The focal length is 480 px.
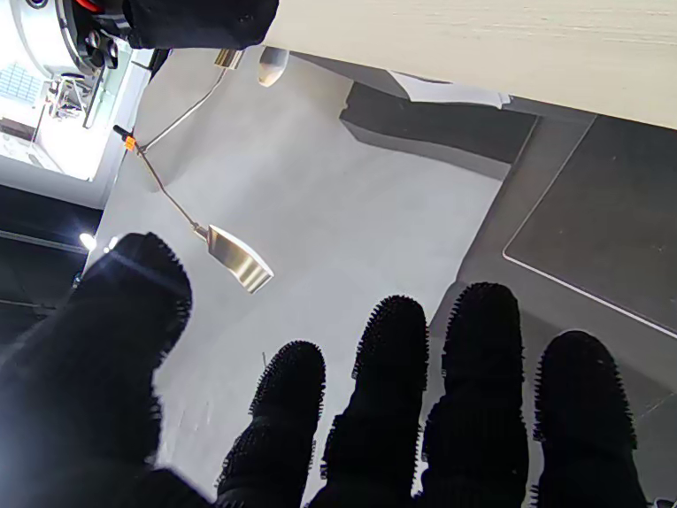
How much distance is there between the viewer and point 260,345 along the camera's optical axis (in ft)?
2.541

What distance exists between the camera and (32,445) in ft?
0.187

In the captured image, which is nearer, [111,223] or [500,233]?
[500,233]

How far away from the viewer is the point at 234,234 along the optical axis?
941 mm

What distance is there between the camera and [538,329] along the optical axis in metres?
0.491

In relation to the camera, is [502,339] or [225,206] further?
[225,206]

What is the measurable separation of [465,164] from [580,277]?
0.709 feet

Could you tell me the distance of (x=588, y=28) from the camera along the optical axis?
0.316m

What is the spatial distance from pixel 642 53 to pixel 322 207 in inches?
21.02

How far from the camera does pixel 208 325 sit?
89.7 cm

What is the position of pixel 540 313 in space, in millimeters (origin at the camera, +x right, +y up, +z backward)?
(206, -62, -496)

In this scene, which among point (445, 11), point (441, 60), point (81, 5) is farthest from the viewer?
point (441, 60)

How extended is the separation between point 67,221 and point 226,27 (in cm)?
674.2

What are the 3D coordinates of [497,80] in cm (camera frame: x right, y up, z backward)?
(15.3, 16.6, -48.1)

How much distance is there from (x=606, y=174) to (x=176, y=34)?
42.5 cm

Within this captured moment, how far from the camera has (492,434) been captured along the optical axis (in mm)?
101

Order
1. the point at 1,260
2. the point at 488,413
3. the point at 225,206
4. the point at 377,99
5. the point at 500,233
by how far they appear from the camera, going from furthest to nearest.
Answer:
the point at 1,260 → the point at 225,206 → the point at 377,99 → the point at 500,233 → the point at 488,413

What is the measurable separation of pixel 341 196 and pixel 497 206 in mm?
276

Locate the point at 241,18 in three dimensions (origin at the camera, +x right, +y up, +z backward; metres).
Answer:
(-0.058, 0.139, -0.295)

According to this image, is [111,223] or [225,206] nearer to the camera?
[225,206]

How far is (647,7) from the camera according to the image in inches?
10.53

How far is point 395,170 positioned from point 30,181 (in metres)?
6.739

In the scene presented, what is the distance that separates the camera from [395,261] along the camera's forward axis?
2.118 feet
